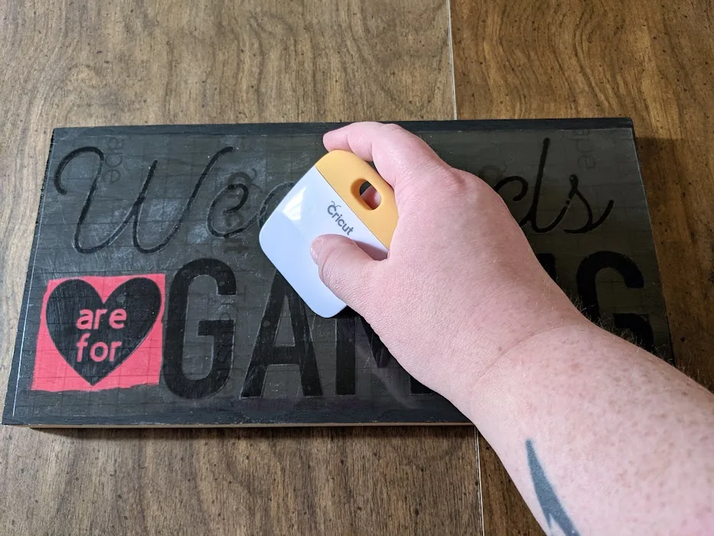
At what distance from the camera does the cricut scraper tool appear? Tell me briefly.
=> About 13.4 inches.
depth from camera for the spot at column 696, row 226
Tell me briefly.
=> Looks like 14.8 inches.
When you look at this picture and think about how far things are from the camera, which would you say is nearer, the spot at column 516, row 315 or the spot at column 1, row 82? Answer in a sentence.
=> That's the spot at column 516, row 315.
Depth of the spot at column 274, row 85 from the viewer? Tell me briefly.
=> 16.0 inches from the camera.
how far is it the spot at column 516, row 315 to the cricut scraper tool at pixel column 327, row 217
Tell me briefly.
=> Best guess: 4.1 inches.
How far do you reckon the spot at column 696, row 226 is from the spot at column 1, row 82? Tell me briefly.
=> Estimated: 14.7 inches.
